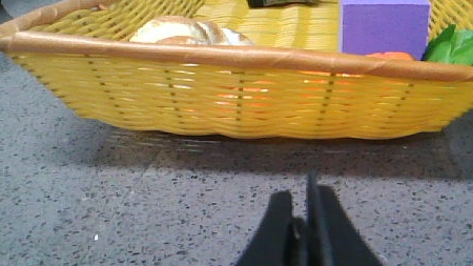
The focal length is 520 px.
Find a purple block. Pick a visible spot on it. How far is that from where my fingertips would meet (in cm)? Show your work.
Where the fingertips would meet: pixel (307, 229), depth ≈ 11.7 cm
Purple block: pixel (379, 21), depth ≈ 35.7 cm
Forward = object depth − fingertip depth = 35.7 − 11.7 = 24.0 cm
Right of the fingertips ≈ 5.6 cm
Down from the fingertips ≈ -7.8 cm
Straight-line distance = √(forward² + right² + down²) = √(24.0² + 5.6² + (-7.8)²) = 25.8 cm
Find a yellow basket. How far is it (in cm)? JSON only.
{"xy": [287, 86], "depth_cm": 26.4}
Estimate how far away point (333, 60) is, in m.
0.251
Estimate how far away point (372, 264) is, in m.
0.081
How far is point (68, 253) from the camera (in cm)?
23.2
